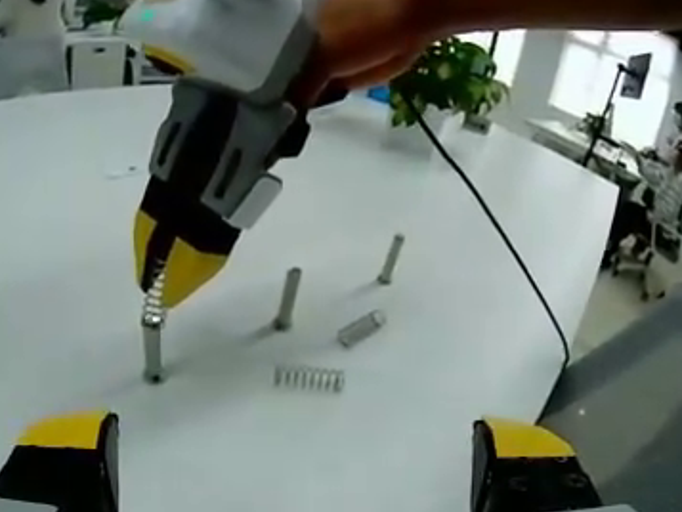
Work out how far pixel (287,470) is from the camera's viewpoint. Roughly is fine. Reply in plain English.
Roughly 23cm.

I'd like the distance from the camera to pixel (285,383). Roughly is fine. Reply in plain English.
I'd say 29cm.

does pixel (18,436) sit closer to the lens than pixel (136,134) does
Yes or no?
yes

Between pixel (243,207) and pixel (195,310), what's closest to the camera? Reply in plain English.
Pixel (243,207) is nearer.

What's the as-the-crow-flies distance from pixel (113,272) to pixel (285,383)? Roughly is fine. Reply in plain English.
Roughly 19cm in a straight line.

How far from the camera would you say pixel (113,272) is? Roughly is fine. Reply in plain English.
Roughly 34cm from the viewpoint.

